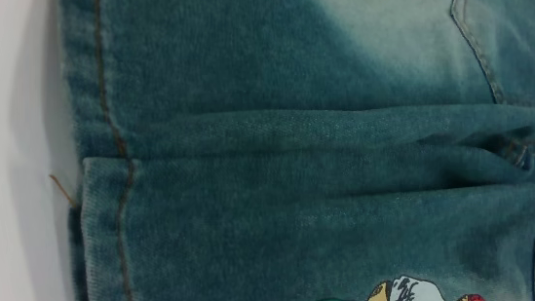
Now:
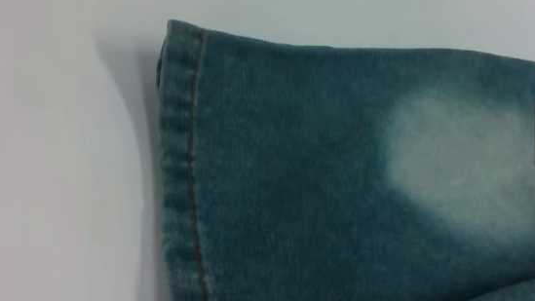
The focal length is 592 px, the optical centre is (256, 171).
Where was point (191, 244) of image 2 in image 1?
out of view
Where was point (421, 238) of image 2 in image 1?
[328, 52]
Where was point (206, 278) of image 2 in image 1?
[103, 32]
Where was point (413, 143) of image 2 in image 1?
out of view
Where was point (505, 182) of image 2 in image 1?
[417, 21]
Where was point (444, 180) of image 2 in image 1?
[362, 4]
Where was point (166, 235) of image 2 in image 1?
out of view
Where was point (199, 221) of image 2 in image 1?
out of view
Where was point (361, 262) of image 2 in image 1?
[266, 60]
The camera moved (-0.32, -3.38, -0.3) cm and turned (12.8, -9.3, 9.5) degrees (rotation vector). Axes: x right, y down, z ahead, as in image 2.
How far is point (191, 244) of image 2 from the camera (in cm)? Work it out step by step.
Match in image 1: out of view, so can't triangulate
Depth ≈ 22.9 cm
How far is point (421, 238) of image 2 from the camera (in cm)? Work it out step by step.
Match in image 1: (328, 52)
Lens distortion: small
Corrected for the turn = (328, 52) rotated by (-12.8, 9.3, -9.5) degrees = (415, 166)
Parallax in y = 166 − 238 = -72 px
Pixels from centre = 166 − 171 = -5 px
Depth = (focal length × move down − pixels from centre × move ahead) ÷ parallax = (592 × (-3.38) − (-5) × (-0.3)) ÷ (-72) = (-2000.96 − 1.5) ÷ (-72) = -2002.46 ÷ (-72) = 27.8 cm
